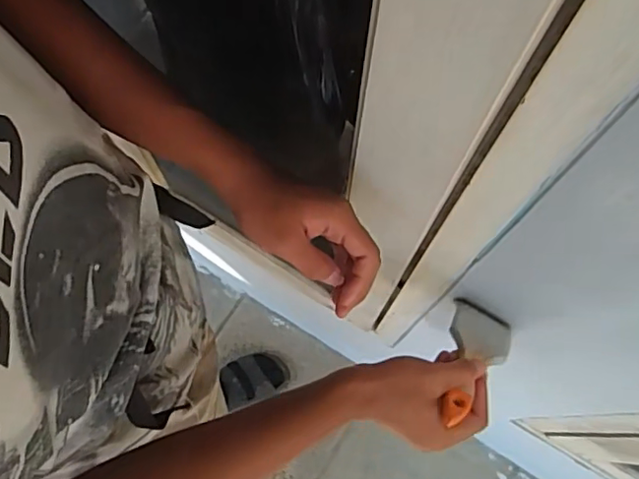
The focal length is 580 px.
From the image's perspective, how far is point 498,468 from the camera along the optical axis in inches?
56.85

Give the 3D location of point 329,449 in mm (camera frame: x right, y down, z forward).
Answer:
(25, 527, 1461)

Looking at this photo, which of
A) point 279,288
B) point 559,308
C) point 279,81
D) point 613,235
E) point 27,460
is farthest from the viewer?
point 279,288

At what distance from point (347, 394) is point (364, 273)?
4.79 inches

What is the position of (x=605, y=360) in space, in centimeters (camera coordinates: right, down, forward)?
(28.6, 12.1, 58.2)

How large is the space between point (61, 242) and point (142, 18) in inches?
18.31

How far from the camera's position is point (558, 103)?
29.9cm

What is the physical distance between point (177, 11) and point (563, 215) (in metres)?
0.50

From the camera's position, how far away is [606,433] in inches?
31.33

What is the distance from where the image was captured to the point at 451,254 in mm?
546

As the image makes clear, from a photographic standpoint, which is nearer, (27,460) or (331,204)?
(27,460)

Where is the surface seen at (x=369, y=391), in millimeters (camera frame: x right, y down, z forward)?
(44, 132, 504)

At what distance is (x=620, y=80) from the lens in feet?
0.87

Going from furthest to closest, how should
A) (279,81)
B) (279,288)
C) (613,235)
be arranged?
1. (279,288)
2. (279,81)
3. (613,235)

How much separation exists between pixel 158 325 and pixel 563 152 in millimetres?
343

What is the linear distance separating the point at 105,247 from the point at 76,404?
10.4cm

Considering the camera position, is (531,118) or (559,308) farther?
(559,308)

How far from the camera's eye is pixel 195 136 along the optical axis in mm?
446

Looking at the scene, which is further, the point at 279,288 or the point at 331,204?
the point at 279,288

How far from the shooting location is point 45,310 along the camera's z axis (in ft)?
0.98

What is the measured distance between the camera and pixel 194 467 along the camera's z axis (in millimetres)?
465

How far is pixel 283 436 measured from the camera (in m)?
0.48

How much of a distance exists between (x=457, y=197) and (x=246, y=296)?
1.18 metres
